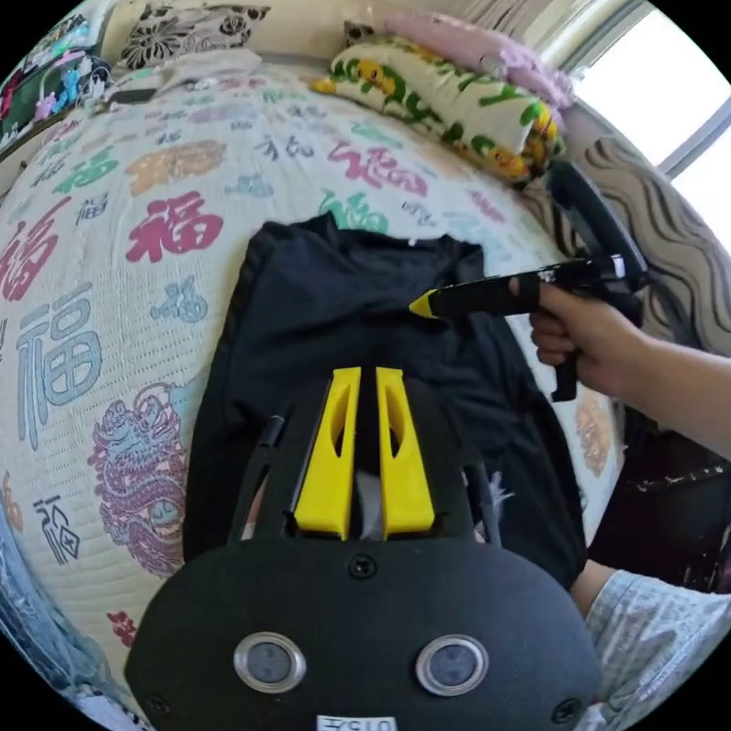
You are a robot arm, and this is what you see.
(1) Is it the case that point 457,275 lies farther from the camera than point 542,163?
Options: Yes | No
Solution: No
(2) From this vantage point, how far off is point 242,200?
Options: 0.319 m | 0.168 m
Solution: 0.319 m
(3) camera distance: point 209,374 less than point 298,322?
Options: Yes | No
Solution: Yes
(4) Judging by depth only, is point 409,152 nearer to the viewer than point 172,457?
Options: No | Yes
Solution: No
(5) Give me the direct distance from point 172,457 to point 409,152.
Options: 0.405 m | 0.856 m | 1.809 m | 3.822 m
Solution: 0.856 m
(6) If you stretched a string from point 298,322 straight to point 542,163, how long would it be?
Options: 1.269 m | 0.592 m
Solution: 1.269 m
